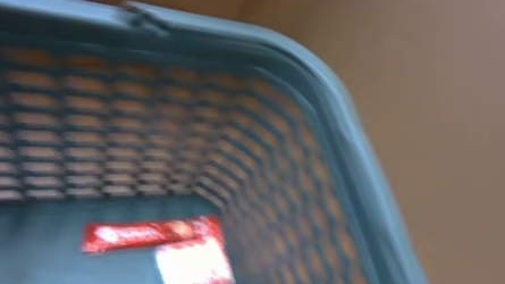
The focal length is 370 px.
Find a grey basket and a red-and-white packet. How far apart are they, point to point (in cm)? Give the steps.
Grey basket: pixel (104, 117), depth: about 33.4 cm
Red-and-white packet: pixel (193, 262), depth: about 44.3 cm
Offset in the image plane: about 16.4 cm
Depth offset = 44.3 - 33.4 = 10.9 cm
Straight-line distance = sqrt(offset in the image plane^2 + depth offset^2) = sqrt(16.4^2 + 10.9^2) = 19.7 cm
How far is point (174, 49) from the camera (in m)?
0.295
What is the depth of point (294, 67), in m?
0.324
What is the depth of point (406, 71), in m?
0.526
